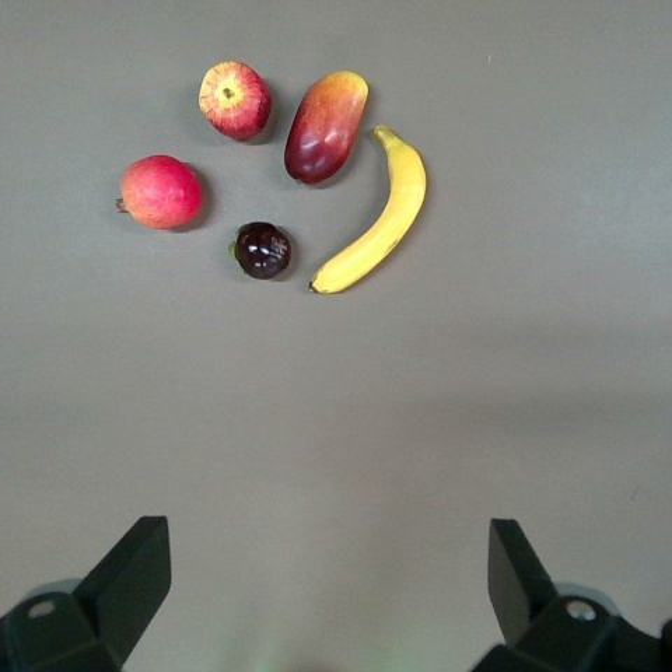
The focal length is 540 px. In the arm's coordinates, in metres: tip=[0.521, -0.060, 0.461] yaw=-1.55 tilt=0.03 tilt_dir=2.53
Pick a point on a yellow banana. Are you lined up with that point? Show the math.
Yellow banana: pixel (350, 265)
Going straight down, the gripper lands at: (362, 349)
Error right in the image ≈ -0.010 m
Error up in the image ≈ 0.095 m
Image right, in the arm's axes = (cos(yaw), sin(yaw)) = (cos(-1.55), sin(-1.55)) = (0.021, -1.000)
Image up, in the arm's axes = (-sin(yaw), cos(yaw)) = (1.000, 0.021)
Move = error right · image right + error up · image up = -0.010 · (0.021, -1.000) + 0.095 · (1.000, 0.021) = (0.095, 0.012) m
Target = tip + move = (0.521, -0.060) + (0.095, 0.012) = (0.616, -0.048) m
Distance to move = √(0.095² + 0.012²) = 0.096 m
Lined up (within 0.02 m)? 0.096 ≥ 0.02, so no
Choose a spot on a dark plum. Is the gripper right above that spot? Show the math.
Dark plum: pixel (263, 248)
Going straight down, the gripper lands at: (362, 349)
Error right in the image ≈ -0.099 m
Error up in the image ≈ 0.115 m
Image right, in the arm's axes = (cos(yaw), sin(yaw)) = (cos(-1.55), sin(-1.55)) = (0.021, -1.000)
Image up, in the arm's axes = (-sin(yaw), cos(yaw)) = (1.000, 0.021)
Move = error right · image right + error up · image up = -0.099 · (0.021, -1.000) + 0.115 · (1.000, 0.021) = (0.113, 0.101) m
Target = tip + move = (0.521, -0.060) + (0.113, 0.101) = (0.634, 0.041) m
Distance to move = √(0.113² + 0.101²) = 0.152 m
Lined up (within 0.02 m)? 0.152 ≥ 0.02, so no
